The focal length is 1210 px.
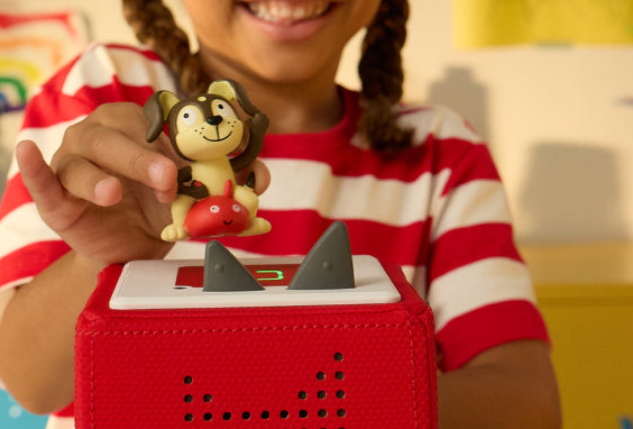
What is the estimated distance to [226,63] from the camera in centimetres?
104

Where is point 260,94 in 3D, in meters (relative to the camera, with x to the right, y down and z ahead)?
(-0.05, -0.10, 1.04)

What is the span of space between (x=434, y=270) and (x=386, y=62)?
212 mm

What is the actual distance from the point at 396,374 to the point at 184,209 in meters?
0.16

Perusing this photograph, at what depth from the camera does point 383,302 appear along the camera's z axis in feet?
1.50

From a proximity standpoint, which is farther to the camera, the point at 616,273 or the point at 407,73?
the point at 407,73

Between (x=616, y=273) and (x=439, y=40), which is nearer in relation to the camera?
(x=616, y=273)

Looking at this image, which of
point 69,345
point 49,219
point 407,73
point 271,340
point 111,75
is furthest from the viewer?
point 407,73

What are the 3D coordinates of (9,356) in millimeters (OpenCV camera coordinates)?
(-213, 99, 830)

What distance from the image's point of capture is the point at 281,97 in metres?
1.05

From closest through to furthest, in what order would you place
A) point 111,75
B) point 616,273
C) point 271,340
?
point 271,340
point 111,75
point 616,273

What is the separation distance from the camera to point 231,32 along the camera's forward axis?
98cm

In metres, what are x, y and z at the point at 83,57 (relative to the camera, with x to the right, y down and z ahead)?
(-0.20, -0.13, 1.03)

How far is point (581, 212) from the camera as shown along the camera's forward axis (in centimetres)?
205

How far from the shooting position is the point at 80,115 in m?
0.97

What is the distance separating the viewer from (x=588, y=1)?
2034mm

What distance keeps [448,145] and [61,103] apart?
0.33 metres

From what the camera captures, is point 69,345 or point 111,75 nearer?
point 69,345

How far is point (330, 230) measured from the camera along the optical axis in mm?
480

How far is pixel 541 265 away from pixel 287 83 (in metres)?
0.82

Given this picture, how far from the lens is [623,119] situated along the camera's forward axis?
80.4 inches

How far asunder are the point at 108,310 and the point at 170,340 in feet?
0.09

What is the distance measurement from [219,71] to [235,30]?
0.25 feet
